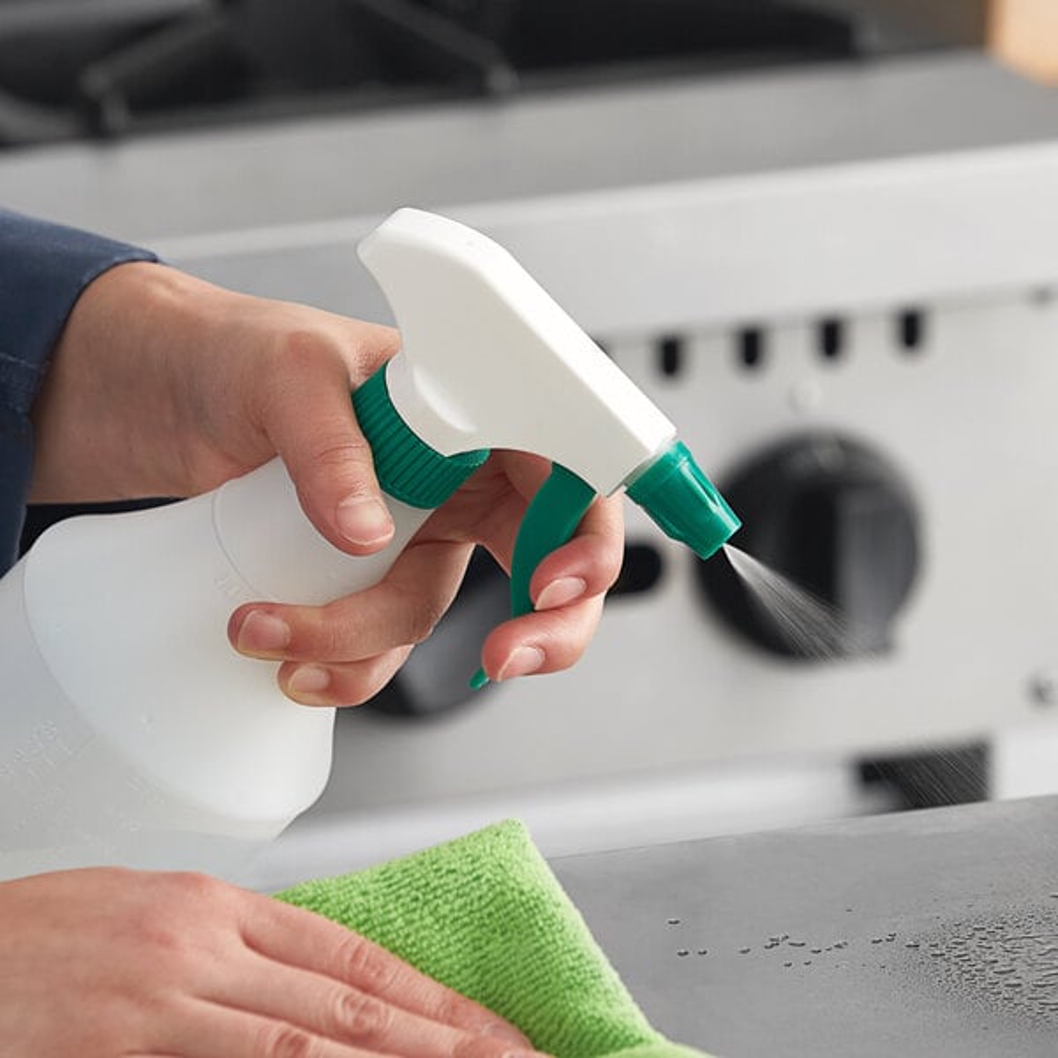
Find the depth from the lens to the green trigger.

0.844 m

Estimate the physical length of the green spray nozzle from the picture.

0.027 m

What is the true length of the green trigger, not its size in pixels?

0.064 m

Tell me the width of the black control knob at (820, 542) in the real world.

0.079 m

